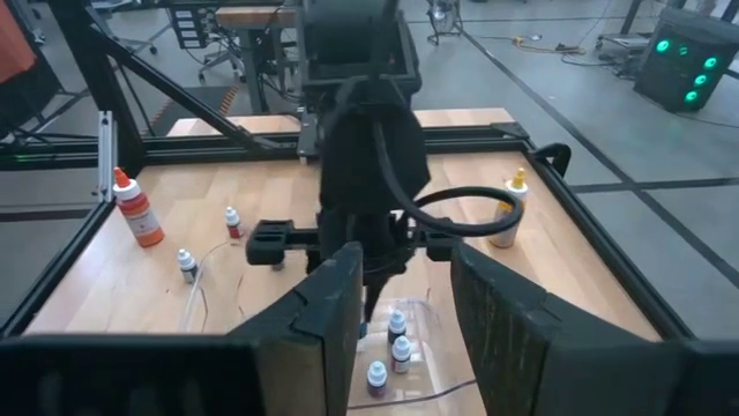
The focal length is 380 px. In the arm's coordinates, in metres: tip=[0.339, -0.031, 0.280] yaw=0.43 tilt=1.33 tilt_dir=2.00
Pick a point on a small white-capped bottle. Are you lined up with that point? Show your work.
Small white-capped bottle: pixel (188, 265)
Where the gripper would land if lowered straight down: below the image
Offset right in the image ≈ -0.234 m
Offset up in the image ≈ 0.260 m
Image right, in the arm's axes = (cos(yaw), sin(yaw)) = (cos(0.43), sin(0.43)) = (0.909, 0.417)
Image up, in the arm's axes = (-sin(yaw), cos(yaw)) = (-0.417, 0.909)
Move = offset right * image right + offset up * image up = -0.234 * (0.909, 0.417) + 0.260 * (-0.417, 0.909) = (-0.321, 0.139) m
Target = tip + move = (0.339, -0.031) + (-0.321, 0.139) = (0.018, 0.108) m
Distance to move = sqrt((-0.321)^2 + 0.139^2) = 0.350 m
Lined up (within 0.02 m)? 0.350 >= 0.02, so no
